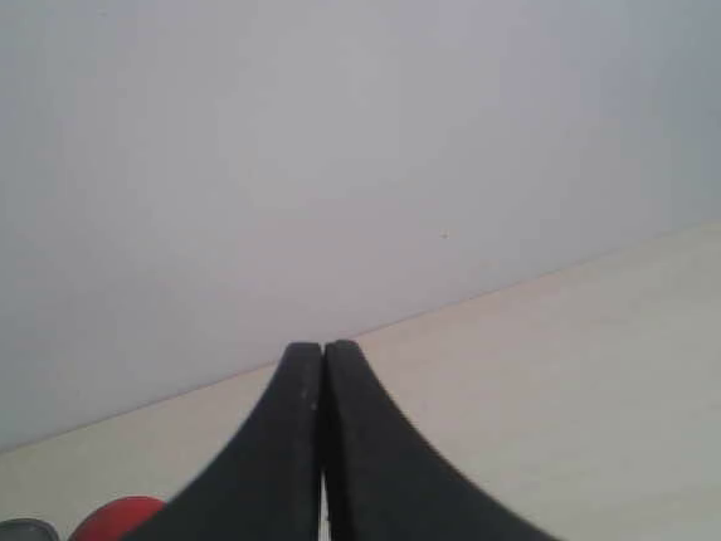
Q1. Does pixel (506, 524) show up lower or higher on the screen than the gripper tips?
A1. lower

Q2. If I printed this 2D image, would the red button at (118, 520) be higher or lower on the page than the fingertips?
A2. lower

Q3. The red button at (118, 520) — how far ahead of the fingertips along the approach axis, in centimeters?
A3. 21.5 centimeters

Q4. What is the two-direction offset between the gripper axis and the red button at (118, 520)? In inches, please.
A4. left 5.1 inches / down 10.1 inches

